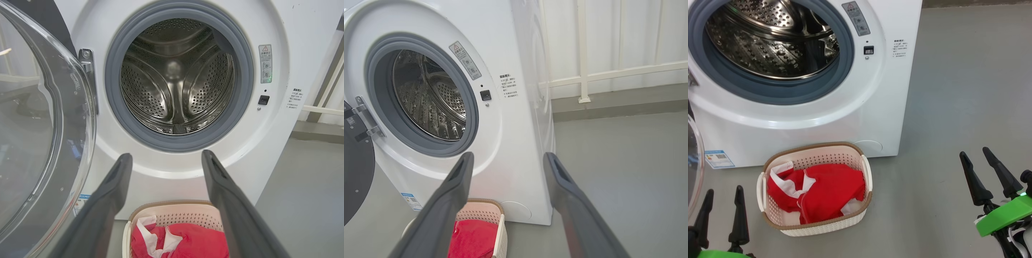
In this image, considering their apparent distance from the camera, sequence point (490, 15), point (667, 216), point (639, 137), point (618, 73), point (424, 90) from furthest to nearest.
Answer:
1. point (618, 73)
2. point (639, 137)
3. point (424, 90)
4. point (667, 216)
5. point (490, 15)

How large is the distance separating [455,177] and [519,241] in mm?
519

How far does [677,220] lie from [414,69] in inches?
36.58

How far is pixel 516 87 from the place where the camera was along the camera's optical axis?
0.325 meters

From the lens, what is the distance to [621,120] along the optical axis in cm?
96.2

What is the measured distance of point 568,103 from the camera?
1063 millimetres

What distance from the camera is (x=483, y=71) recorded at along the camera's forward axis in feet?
1.115

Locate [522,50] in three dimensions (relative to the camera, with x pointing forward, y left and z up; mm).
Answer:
(309, -12, 137)

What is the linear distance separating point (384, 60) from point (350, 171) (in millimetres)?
305

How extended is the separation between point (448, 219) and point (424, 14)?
1.220 ft

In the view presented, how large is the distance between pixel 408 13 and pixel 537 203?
516mm

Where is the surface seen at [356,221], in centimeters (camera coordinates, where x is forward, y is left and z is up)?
(69.5, 70.3, -41.0)

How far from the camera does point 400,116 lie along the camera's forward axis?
0.507 metres

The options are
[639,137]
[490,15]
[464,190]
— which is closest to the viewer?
[464,190]

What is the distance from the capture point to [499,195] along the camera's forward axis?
1.596 ft

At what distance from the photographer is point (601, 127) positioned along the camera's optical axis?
0.948 metres

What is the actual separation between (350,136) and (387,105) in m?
0.122

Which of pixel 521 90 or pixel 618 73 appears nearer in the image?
pixel 521 90

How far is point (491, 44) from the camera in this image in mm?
297

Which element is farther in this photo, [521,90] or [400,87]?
[400,87]

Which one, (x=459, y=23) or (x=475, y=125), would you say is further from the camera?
(x=475, y=125)

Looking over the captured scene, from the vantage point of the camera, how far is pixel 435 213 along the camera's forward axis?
0.061 m

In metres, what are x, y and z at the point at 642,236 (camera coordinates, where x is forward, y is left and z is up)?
(0.458, -0.329, -0.278)
